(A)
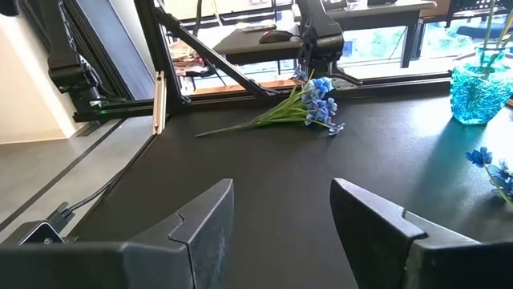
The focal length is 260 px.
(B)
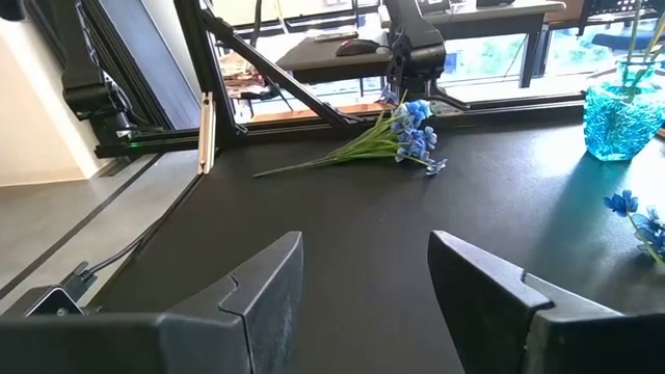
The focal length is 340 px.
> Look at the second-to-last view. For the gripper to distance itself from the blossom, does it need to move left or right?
Left.
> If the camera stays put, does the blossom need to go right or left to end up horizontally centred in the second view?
Left.
